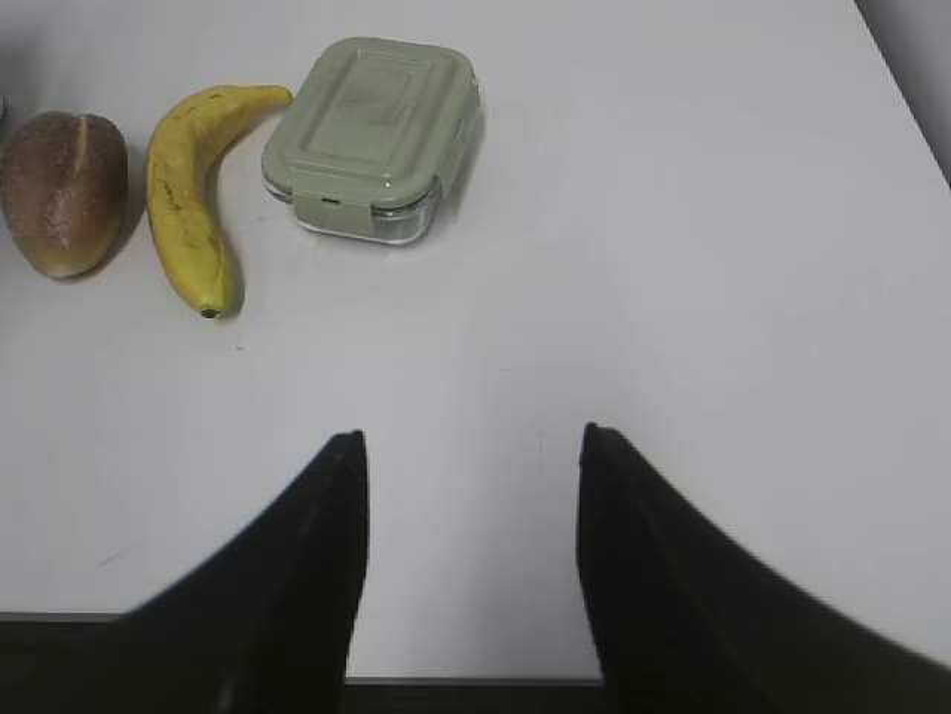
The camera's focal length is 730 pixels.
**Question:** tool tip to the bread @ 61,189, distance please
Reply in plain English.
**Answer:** The gap between the jaw tips and the bread @ 61,189 is about 0.382 m.

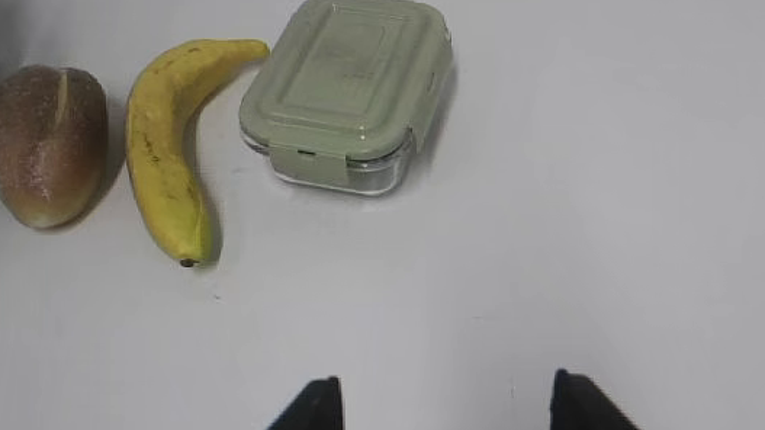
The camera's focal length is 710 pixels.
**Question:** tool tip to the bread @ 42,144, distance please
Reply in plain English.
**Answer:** The gap between the jaw tips and the bread @ 42,144 is about 0.382 m.

